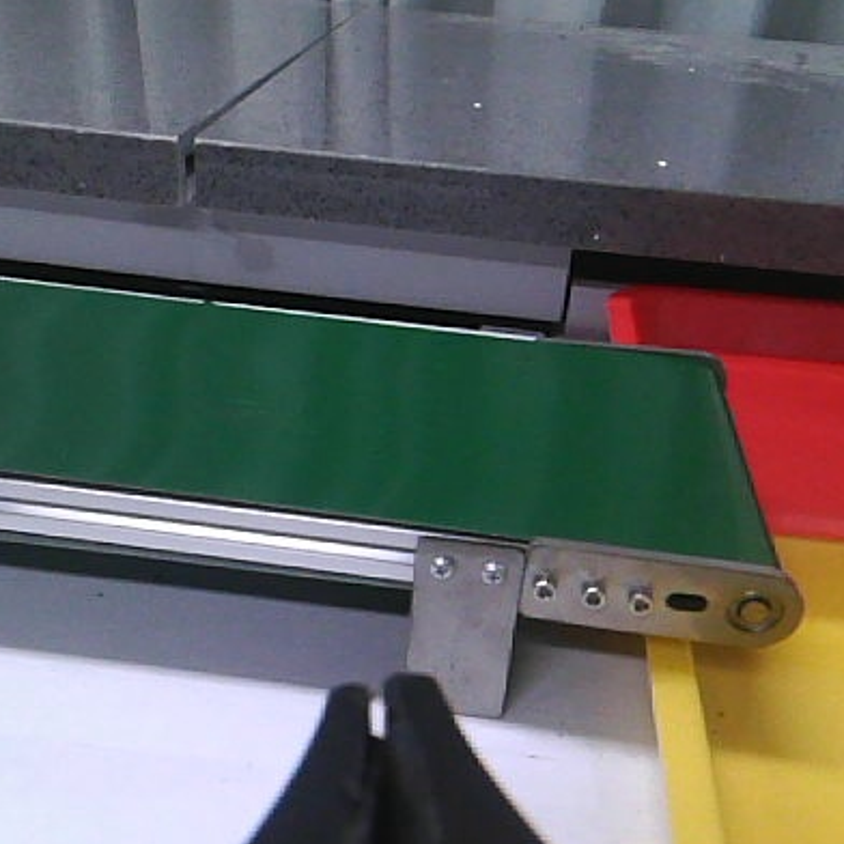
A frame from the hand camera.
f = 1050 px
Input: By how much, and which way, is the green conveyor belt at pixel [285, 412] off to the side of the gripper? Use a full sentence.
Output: The horizontal offset in the image from the tool tip to the green conveyor belt at pixel [285, 412] is 3.3 cm to the left.
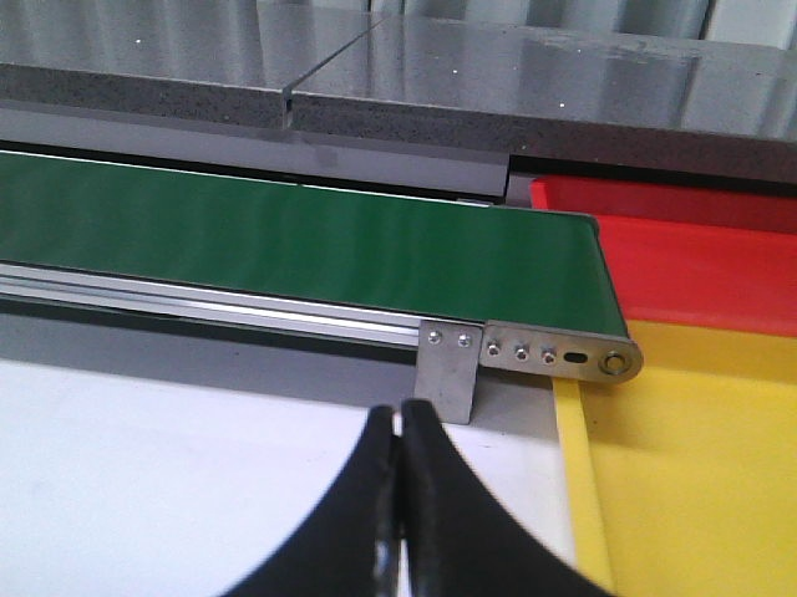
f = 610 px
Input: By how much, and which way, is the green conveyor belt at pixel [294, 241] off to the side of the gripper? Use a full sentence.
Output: The horizontal offset in the image from the tool tip to the green conveyor belt at pixel [294, 241] is 6.4 cm to the left.
